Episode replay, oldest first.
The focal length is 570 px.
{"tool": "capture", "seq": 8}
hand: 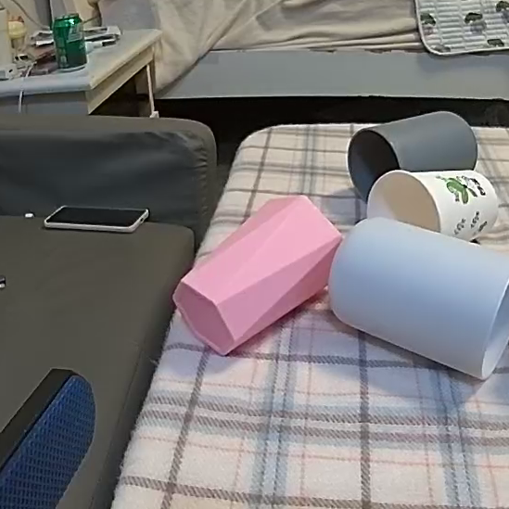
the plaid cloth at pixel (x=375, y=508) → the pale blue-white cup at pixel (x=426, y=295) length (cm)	11.3
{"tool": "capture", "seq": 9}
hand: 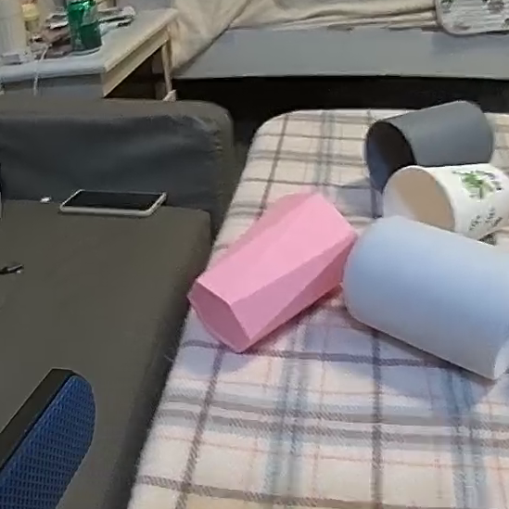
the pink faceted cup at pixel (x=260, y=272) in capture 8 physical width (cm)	5.8
